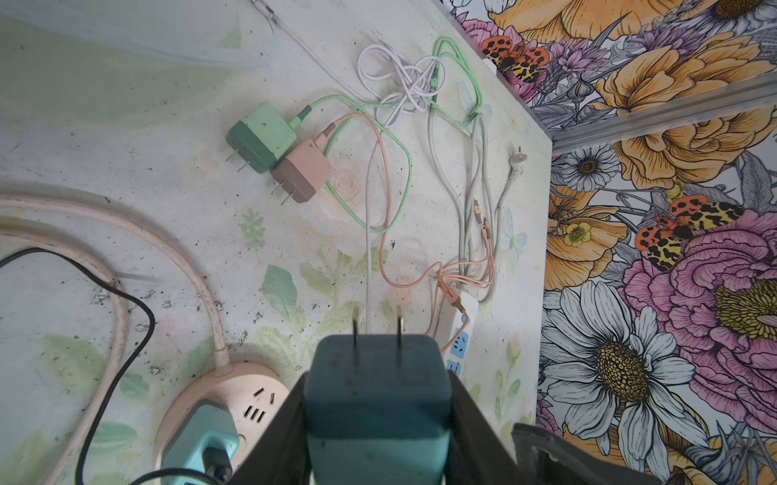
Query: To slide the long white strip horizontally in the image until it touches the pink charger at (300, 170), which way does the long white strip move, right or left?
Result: left
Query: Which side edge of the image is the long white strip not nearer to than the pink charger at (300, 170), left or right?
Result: left
